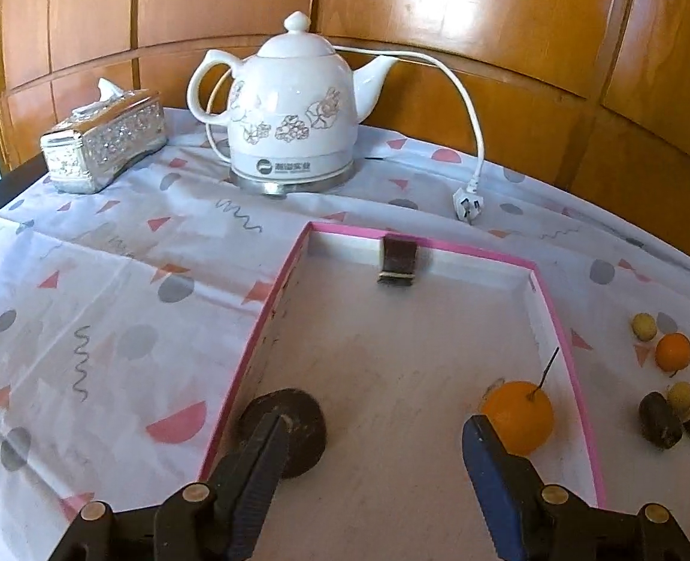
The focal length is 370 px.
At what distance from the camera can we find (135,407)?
7.16 inches

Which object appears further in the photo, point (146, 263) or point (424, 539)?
point (146, 263)

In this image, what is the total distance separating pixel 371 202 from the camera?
348mm

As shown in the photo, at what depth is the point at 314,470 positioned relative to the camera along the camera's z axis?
0.533 feet

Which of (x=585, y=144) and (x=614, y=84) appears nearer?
(x=614, y=84)

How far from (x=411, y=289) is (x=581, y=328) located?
0.154m

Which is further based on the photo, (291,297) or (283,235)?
(283,235)

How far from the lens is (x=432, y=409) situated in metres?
0.194

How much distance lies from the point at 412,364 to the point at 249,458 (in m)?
0.154

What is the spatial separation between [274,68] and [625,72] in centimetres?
42.3

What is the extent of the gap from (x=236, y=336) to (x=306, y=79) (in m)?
0.255

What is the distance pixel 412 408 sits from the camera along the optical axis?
0.194 meters

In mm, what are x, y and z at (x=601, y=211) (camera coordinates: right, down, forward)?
(347, -105, 409)

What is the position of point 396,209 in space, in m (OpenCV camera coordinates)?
(0.048, -0.068, 0.342)

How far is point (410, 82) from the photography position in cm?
43.7

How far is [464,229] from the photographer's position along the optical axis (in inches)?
12.74

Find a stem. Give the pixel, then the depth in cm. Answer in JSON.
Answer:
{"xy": [545, 372], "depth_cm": 21.3}

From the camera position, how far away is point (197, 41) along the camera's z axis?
49.2 cm
